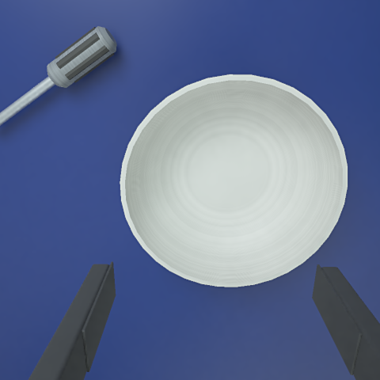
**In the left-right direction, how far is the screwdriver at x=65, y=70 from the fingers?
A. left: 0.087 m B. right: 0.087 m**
A. left: 0.087 m

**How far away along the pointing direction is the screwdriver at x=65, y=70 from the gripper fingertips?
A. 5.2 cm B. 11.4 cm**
B. 11.4 cm

